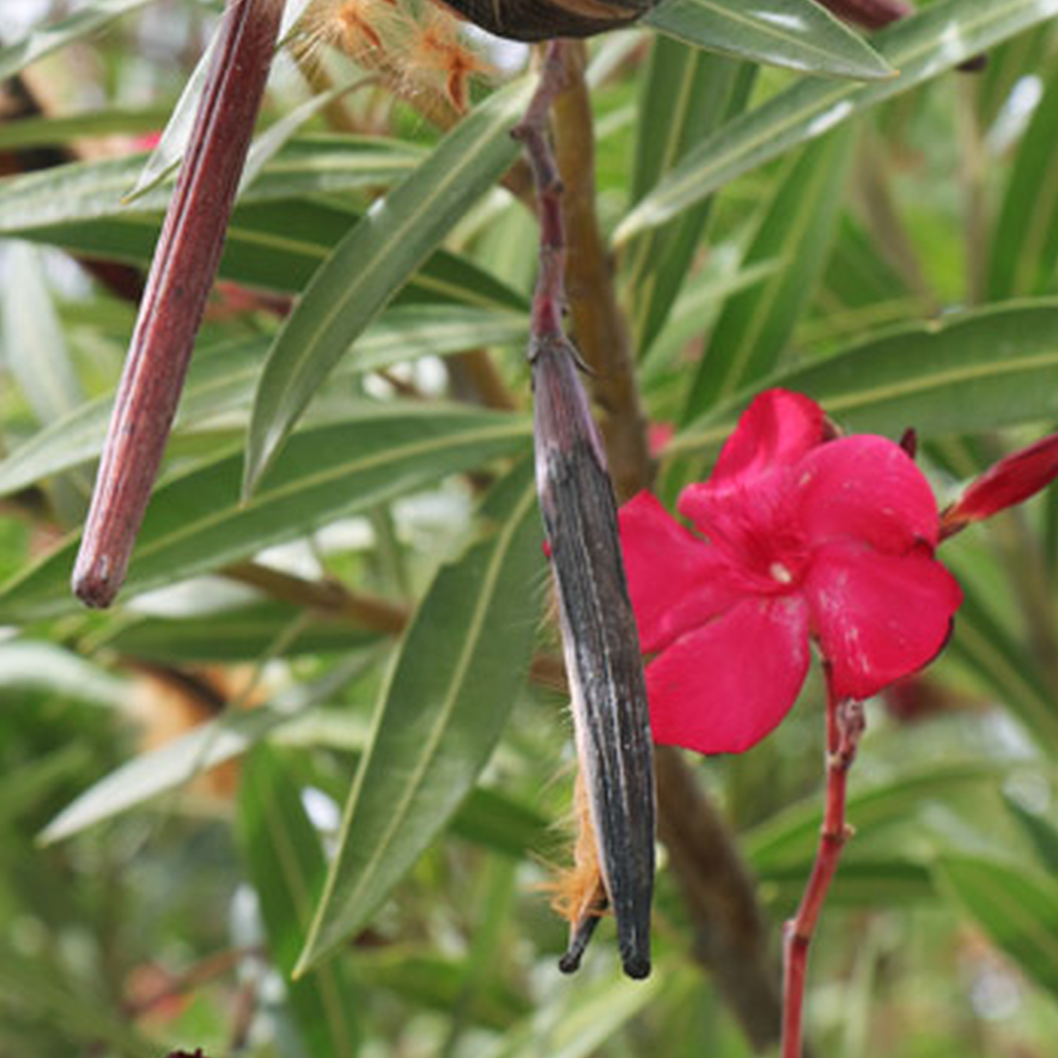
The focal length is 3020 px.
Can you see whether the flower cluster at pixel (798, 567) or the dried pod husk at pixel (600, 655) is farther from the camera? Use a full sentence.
Of the flower cluster at pixel (798, 567) and the dried pod husk at pixel (600, 655), the one farther from the camera is the flower cluster.
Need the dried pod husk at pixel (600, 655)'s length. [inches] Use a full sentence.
The overall length of the dried pod husk at pixel (600, 655) works out to 3.1 inches.
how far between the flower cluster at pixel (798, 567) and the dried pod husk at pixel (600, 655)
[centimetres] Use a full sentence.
A straight line from the flower cluster at pixel (798, 567) to the dried pod husk at pixel (600, 655) would be 7.9 centimetres long.
